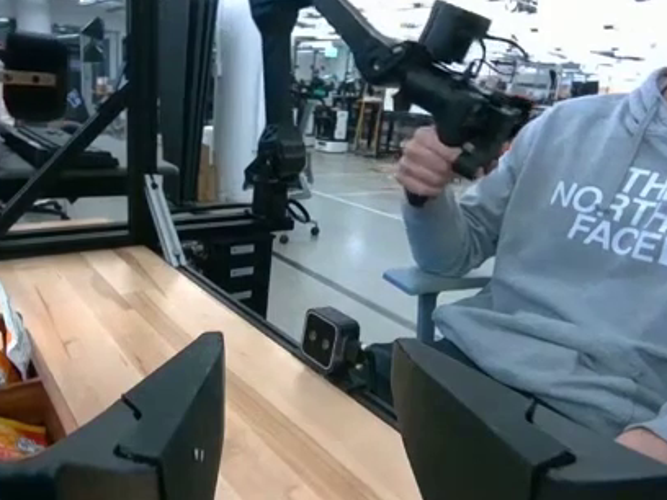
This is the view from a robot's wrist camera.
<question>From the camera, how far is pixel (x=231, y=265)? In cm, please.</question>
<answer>91.2 cm.</answer>
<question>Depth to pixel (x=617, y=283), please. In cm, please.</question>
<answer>60.0 cm.</answer>
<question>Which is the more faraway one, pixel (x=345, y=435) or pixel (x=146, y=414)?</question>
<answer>Pixel (x=345, y=435).</answer>
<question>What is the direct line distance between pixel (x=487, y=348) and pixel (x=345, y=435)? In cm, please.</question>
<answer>31.6 cm.</answer>
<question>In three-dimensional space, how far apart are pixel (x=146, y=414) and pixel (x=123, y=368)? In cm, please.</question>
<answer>43.0 cm.</answer>
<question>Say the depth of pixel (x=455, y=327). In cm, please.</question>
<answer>71.0 cm.</answer>
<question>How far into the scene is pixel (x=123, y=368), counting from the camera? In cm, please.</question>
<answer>45.5 cm.</answer>
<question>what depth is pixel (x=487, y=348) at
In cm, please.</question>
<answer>66.6 cm.</answer>
